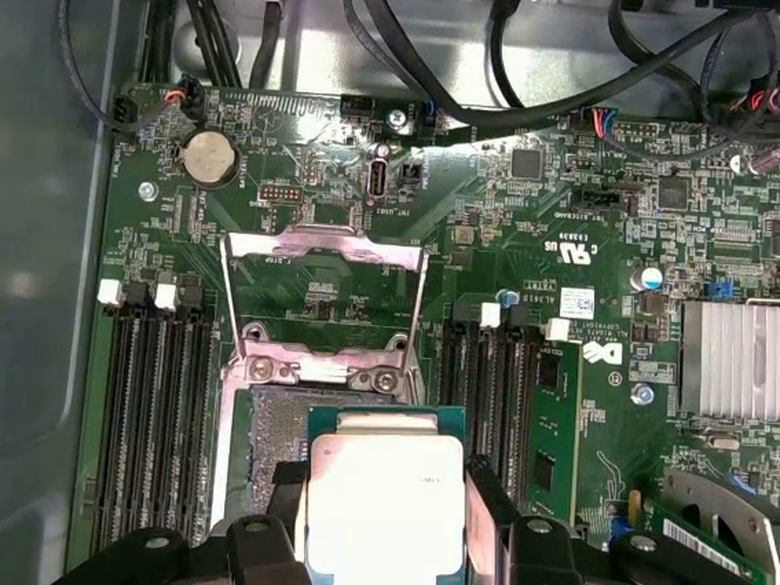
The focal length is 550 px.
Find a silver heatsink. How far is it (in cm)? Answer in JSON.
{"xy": [740, 358], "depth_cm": 19.7}
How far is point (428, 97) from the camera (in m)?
0.186
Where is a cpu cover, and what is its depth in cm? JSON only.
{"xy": [323, 241], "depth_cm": 20.9}
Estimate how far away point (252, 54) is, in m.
0.235
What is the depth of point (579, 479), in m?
0.203
